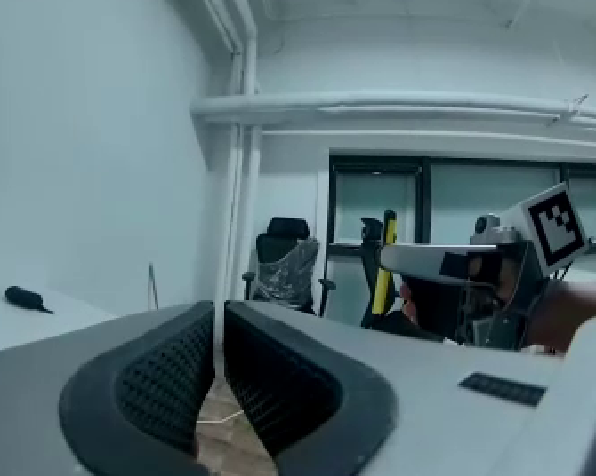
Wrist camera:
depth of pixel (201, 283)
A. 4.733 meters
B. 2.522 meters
B.
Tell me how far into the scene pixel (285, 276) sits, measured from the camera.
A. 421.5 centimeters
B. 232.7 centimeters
B.
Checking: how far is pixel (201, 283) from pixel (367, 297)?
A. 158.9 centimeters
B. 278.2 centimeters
A.
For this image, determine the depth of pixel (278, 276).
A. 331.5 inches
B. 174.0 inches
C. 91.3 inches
C.
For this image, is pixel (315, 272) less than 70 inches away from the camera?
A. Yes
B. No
B.
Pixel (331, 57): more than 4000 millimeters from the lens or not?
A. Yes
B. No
B.
